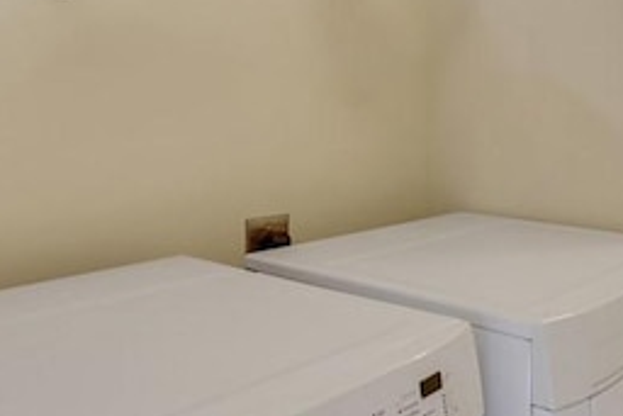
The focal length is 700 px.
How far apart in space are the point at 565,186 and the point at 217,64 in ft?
2.96

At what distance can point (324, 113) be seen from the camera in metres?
1.73

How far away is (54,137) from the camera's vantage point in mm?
1315

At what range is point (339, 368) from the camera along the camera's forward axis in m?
0.81

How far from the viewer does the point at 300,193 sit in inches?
67.0

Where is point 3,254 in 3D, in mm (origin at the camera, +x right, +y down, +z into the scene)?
(-497, 66, 1284)

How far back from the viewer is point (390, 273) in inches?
50.2

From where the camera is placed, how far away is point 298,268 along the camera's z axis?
4.41ft

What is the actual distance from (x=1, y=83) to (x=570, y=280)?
101cm

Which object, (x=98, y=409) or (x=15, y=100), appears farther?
(x=15, y=100)

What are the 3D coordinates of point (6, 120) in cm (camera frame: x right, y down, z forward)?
(-50, -15, 126)

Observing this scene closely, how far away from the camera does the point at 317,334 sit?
93 centimetres

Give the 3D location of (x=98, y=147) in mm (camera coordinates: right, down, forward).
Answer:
(-380, -120, 1368)

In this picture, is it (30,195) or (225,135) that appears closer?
(30,195)

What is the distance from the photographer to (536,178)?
178 centimetres

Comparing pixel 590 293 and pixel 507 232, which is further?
pixel 507 232

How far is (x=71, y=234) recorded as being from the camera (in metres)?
1.36

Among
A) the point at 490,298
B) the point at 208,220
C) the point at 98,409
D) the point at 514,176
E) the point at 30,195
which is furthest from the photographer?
the point at 514,176

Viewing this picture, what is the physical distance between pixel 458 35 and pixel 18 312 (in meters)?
1.32

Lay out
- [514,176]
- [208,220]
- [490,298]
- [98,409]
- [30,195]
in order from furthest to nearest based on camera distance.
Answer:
1. [514,176]
2. [208,220]
3. [30,195]
4. [490,298]
5. [98,409]

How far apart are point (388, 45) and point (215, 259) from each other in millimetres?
744

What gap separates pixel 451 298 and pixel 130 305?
477 millimetres

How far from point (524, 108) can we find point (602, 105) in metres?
0.22
